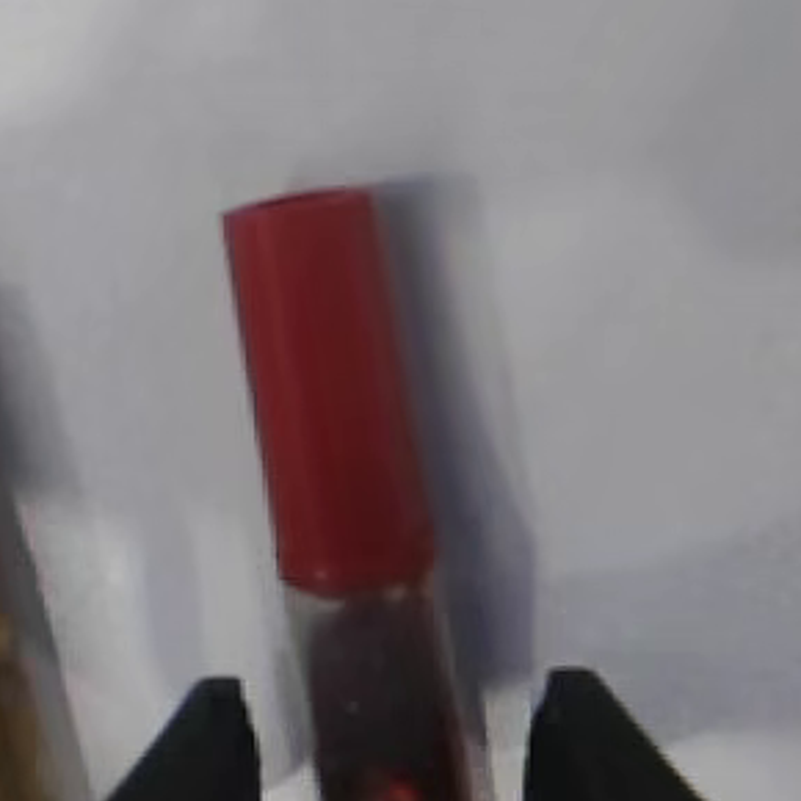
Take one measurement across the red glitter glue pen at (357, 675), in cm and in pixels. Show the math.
True span ~ 1.2 cm
Opposite edges: (306, 684), (448, 662)
Span in the image = sqrt((448 - 306)**2 + (684 - 662)**2) = 144 px
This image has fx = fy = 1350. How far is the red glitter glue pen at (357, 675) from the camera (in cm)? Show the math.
Depth = focal length * true span / span in the image = 1350 * 1.2 / 144 = 11.2 cm
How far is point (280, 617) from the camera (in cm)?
12.6
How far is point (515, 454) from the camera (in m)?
0.121
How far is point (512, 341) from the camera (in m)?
0.118
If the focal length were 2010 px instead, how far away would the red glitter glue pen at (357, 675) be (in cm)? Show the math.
Depth = focal length * true span / span in the image = 2010 * 1.2 / 144 = 16.8 cm
